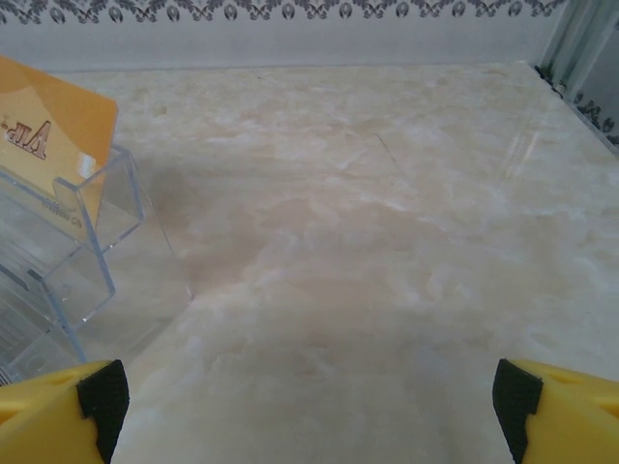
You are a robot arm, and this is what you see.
* **range to the yellow-orange card seen at (50, 111) from gripper tips (cm):** 14.0
